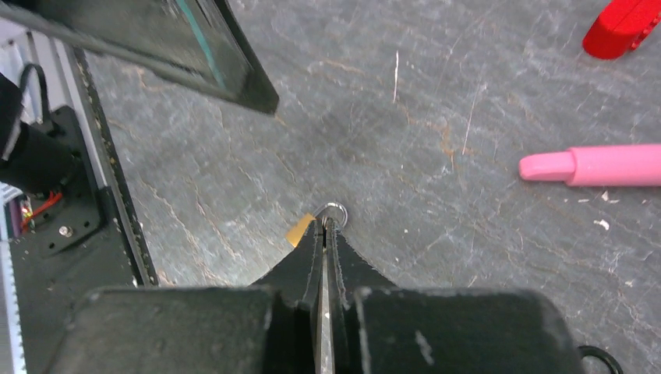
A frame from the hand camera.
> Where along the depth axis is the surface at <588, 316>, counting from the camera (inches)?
10 in
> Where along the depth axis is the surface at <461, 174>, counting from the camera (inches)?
12 in
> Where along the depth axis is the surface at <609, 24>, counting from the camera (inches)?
12 in
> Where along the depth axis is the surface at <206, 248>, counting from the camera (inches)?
13 in
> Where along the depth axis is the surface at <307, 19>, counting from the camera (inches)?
17 in
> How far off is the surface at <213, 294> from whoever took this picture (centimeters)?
3 cm
